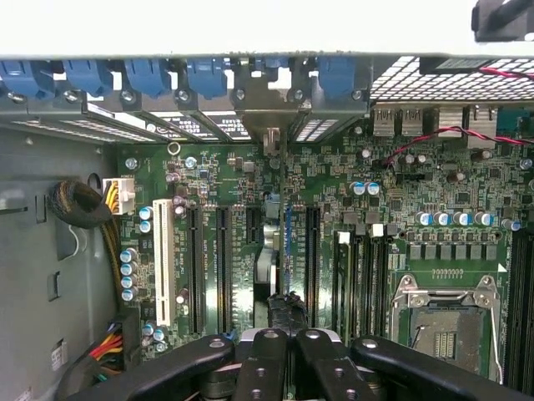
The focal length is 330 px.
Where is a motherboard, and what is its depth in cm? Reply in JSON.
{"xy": [394, 250], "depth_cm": 22.8}
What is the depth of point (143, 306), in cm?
23.2
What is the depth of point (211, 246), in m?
0.23
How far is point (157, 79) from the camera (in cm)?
10.4
